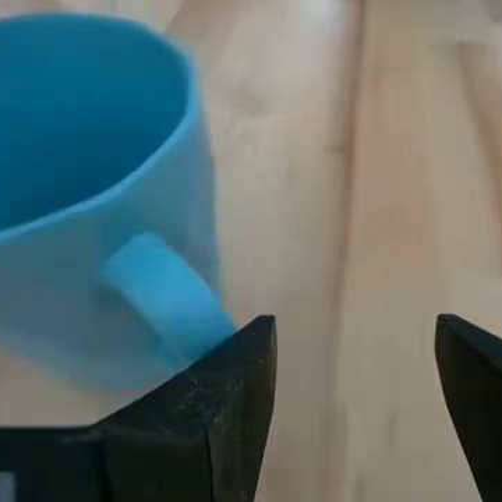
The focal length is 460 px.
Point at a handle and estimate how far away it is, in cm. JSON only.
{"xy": [149, 274], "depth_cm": 9.0}
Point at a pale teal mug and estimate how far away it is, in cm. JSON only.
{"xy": [45, 162], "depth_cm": 14.6}
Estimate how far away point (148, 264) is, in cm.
9.1
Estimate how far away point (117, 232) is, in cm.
9.0
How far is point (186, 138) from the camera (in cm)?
9.8
